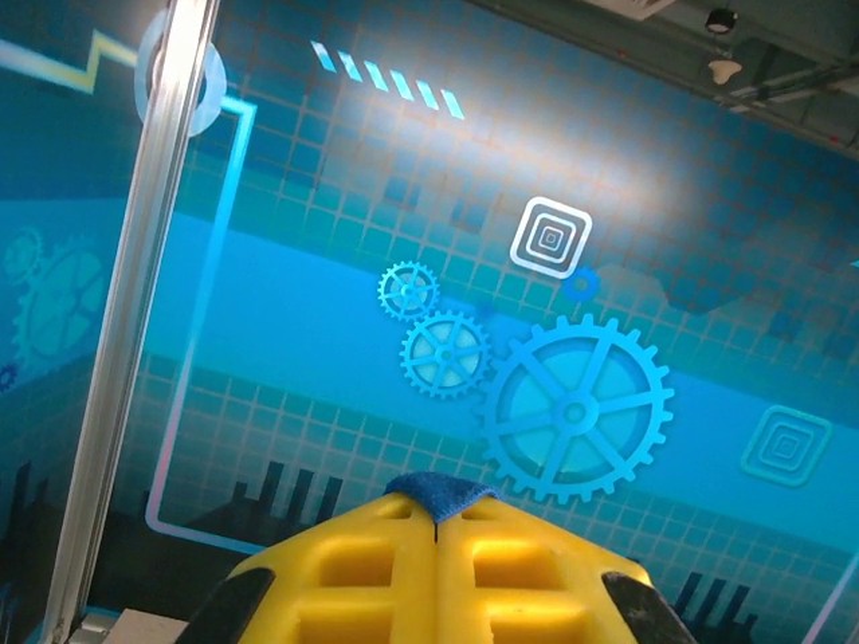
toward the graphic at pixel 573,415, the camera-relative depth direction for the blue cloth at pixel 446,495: farther
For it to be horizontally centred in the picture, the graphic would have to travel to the left.
